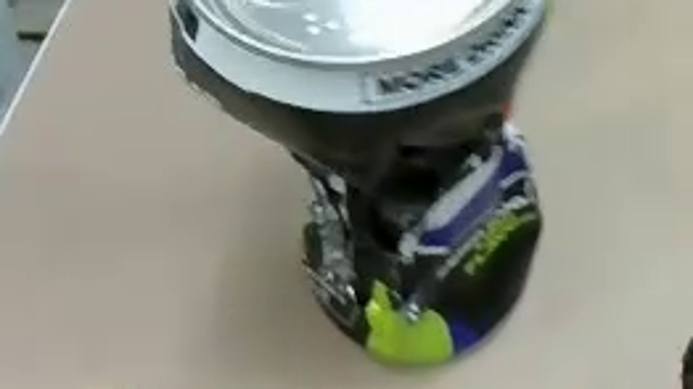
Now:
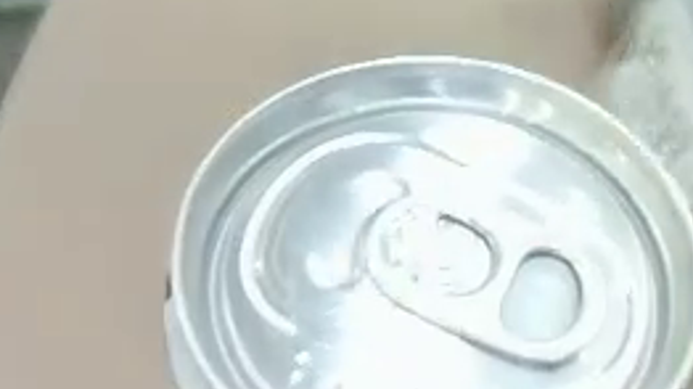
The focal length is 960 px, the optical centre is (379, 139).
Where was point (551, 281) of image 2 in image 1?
moved
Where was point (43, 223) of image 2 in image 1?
out of view
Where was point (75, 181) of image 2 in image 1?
out of view
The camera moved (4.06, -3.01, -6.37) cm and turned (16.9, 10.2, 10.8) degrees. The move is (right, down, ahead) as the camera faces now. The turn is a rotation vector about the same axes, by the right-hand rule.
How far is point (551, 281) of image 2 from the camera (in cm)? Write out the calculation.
Same point in image 1: it moved, so can't triangulate
Depth ≈ 10.5 cm
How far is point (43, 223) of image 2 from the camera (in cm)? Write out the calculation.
Same point in image 1: out of view, so can't triangulate
Depth ≈ 39.9 cm
